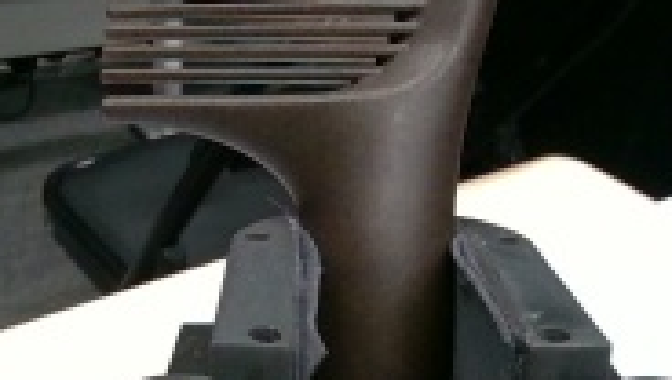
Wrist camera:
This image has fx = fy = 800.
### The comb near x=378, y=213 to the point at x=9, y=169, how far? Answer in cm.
166.7 centimeters

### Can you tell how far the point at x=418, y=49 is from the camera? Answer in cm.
9.7 centimeters

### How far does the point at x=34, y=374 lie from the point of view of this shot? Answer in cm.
33.0 centimeters

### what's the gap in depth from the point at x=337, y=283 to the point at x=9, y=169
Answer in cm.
152.3 centimeters

